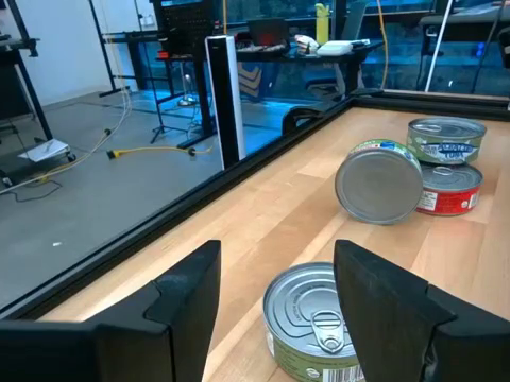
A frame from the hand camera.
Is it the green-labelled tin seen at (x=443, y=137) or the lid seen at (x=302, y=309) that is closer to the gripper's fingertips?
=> lid
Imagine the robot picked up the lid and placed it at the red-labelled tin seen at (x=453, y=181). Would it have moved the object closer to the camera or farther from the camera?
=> farther
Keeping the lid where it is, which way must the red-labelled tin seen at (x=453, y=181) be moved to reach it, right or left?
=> left
